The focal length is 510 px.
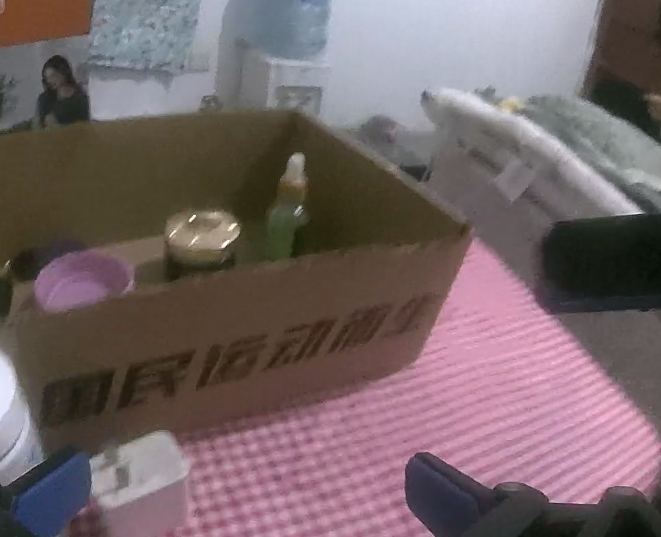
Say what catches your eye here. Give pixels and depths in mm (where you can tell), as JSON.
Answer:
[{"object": "green bottle", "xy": [287, 207], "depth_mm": 368}, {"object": "pink checked cloth", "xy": [380, 465], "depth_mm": 270}, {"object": "water dispenser", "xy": [280, 45]}, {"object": "purple bowl", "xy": [84, 289]}, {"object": "open cardboard box", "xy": [246, 359], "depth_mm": 248}, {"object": "white plug adapter", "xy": [142, 486], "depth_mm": 183}]

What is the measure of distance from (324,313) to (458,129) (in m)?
0.666

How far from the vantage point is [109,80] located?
161.3cm

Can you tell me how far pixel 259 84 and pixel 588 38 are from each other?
86.95 inches

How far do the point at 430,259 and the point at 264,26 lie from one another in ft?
5.599

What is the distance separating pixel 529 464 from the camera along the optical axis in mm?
290

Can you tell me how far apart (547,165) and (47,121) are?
1038mm

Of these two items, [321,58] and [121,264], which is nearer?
[121,264]

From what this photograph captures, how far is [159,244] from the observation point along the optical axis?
1.333ft

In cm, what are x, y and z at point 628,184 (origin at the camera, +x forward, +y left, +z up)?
(68.3, -46.3, 14.3)

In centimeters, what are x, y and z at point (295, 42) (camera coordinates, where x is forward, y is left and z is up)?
(170.6, 10.0, 81.7)

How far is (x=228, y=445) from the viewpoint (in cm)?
26.1

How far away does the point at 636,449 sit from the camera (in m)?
0.319

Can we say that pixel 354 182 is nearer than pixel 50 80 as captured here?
Yes

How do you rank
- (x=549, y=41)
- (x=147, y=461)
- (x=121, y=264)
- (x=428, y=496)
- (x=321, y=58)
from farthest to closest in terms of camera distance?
(x=549, y=41) > (x=321, y=58) > (x=121, y=264) > (x=147, y=461) > (x=428, y=496)

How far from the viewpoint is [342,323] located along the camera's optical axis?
27.1 centimetres

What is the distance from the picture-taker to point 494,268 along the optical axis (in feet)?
1.575

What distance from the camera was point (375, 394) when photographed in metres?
0.315
